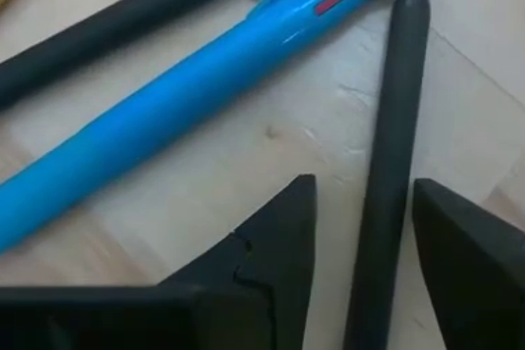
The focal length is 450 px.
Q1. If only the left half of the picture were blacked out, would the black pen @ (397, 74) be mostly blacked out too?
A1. No.

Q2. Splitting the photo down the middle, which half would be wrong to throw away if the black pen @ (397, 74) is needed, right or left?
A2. Right.

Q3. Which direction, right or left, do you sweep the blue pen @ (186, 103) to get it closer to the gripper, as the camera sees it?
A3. Right.

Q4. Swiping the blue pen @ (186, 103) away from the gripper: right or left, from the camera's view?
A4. Left.

